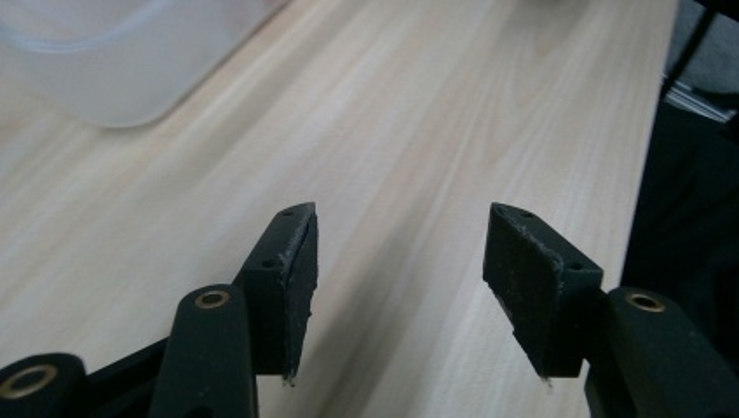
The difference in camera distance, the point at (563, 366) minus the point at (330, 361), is -5.7 cm.
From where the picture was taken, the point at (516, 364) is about 13.5 cm away.
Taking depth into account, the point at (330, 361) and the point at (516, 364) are 6.7 cm apart.
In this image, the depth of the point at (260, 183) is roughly 14.9 cm.
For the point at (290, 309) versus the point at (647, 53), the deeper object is the point at (647, 53).
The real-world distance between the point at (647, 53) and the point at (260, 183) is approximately 23.6 cm.
